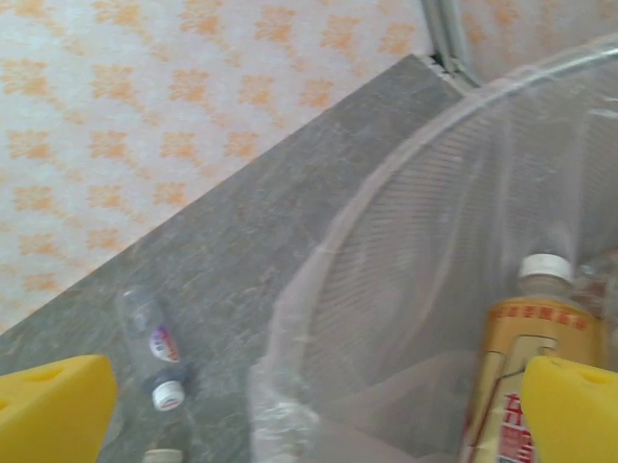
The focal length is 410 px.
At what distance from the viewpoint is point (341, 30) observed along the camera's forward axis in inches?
22.16

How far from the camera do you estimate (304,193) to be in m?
0.580

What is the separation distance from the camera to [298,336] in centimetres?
15.2

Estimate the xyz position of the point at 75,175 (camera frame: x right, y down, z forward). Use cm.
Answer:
(-33.7, -8.2, 59.1)

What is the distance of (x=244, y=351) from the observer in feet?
1.638

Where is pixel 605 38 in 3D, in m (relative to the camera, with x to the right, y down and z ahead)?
(0.117, -0.076, 0.155)

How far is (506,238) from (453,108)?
0.099 meters

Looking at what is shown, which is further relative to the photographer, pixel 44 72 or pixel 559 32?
pixel 44 72

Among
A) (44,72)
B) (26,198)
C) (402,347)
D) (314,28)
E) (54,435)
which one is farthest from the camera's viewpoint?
(26,198)

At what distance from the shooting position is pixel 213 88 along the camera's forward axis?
565mm

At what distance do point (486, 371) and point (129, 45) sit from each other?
514 mm

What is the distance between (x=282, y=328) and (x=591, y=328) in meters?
0.174

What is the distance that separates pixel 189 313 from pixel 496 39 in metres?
0.539

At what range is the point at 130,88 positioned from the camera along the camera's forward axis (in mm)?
530

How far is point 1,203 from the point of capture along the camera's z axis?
587 millimetres

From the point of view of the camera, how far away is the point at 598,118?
0.560 ft

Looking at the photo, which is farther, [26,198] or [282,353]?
[26,198]
